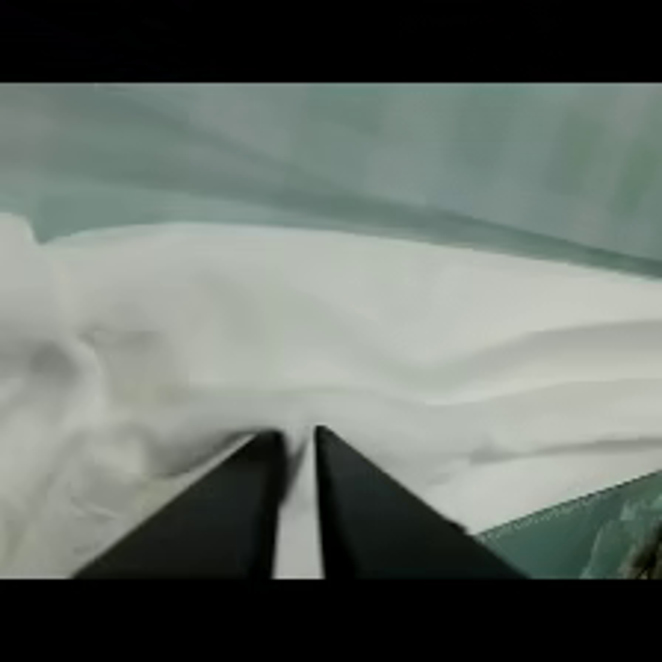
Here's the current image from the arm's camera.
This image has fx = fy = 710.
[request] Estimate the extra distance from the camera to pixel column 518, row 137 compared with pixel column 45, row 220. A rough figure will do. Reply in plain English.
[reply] The range offset of pixel column 518, row 137 beyond pixel column 45, row 220 is 5 in.
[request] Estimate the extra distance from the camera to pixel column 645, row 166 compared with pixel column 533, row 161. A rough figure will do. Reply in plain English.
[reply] The range offset of pixel column 645, row 166 beyond pixel column 533, row 161 is 3 in.
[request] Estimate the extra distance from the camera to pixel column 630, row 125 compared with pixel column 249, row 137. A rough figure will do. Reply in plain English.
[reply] The range offset of pixel column 630, row 125 beyond pixel column 249, row 137 is 6 in.
